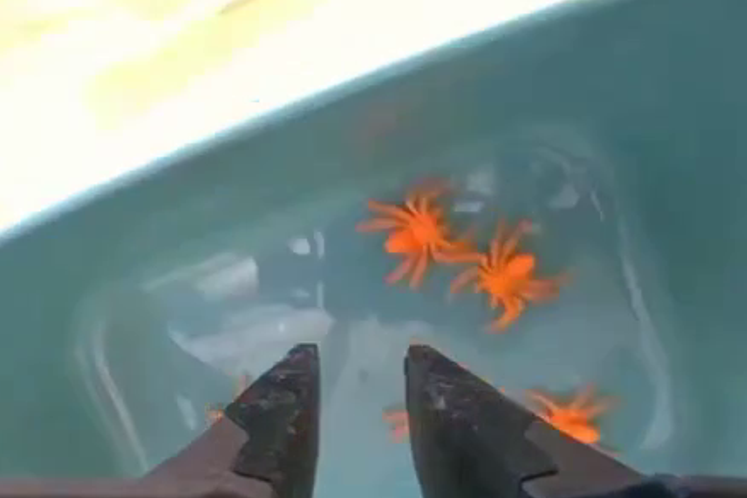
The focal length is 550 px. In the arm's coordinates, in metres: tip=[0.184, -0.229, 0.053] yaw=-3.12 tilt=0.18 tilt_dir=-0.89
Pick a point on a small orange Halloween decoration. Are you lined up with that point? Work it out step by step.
Small orange Halloween decoration: pixel (418, 239)
Where the gripper would land: (374, 299)
Error right in the image ≈ 0.012 m
Error up in the image ≈ 0.019 m
Image right, in the arm's axes = (cos(yaw), sin(yaw)) = (cos(-3.12), sin(-3.12)) = (-1.000, -0.022)
Image up, in the arm's axes = (-sin(yaw), cos(yaw)) = (0.022, -1.000)
Move = error right × image right + error up × image up = 0.012 × (-1.000, -0.022) + 0.019 × (0.022, -1.000) = (-0.012, -0.019) m
Goal = tip + move = (0.184, -0.229) + (-0.012, -0.019) = (0.172, -0.248) m
Distance to move = √((-0.012)² + (-0.019)²) = 0.022 m
Lined up (within 0.02 m)? 0.022 ≥ 0.02, so no
